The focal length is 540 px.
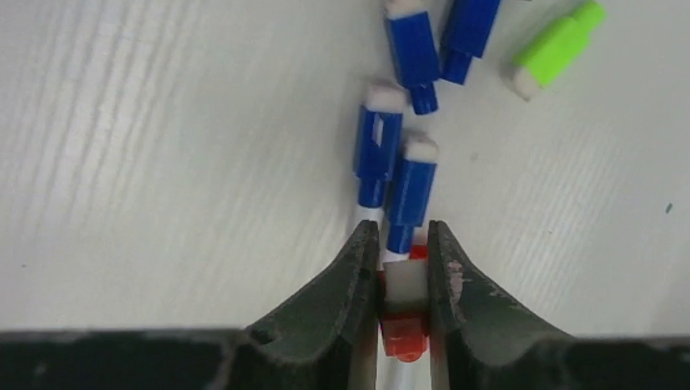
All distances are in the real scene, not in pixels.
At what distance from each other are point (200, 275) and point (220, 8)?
9.0 cm

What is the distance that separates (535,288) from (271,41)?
0.472 ft

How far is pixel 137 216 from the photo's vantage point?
0.606 feet

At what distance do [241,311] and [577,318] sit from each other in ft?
0.465

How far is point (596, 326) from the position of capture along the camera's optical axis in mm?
232

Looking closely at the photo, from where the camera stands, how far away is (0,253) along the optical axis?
18.3 centimetres

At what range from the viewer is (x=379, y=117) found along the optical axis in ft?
0.574

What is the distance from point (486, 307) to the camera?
0.086 m

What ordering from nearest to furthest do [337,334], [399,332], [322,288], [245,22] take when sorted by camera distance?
[337,334] < [322,288] < [399,332] < [245,22]

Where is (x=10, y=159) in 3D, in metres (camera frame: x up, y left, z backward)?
(0.011, 0.100, -0.173)

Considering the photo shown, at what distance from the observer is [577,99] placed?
7.64 inches

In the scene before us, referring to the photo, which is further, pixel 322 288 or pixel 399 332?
pixel 399 332

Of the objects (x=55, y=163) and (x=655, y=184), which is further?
(x=655, y=184)

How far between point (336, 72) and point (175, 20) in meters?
0.051

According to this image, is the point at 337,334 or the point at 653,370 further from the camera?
the point at 337,334

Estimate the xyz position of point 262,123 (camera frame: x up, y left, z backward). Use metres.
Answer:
(0.024, 0.026, -0.180)

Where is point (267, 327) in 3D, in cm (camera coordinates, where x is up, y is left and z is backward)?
(-1.9, 1.1, -8.2)

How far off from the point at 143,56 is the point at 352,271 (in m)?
0.105

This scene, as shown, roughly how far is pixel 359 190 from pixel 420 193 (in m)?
0.021

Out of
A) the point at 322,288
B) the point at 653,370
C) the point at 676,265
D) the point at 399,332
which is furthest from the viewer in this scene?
the point at 676,265

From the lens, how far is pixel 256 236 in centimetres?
19.3

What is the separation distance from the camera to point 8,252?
0.183 meters

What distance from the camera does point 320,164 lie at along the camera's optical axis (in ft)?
0.617
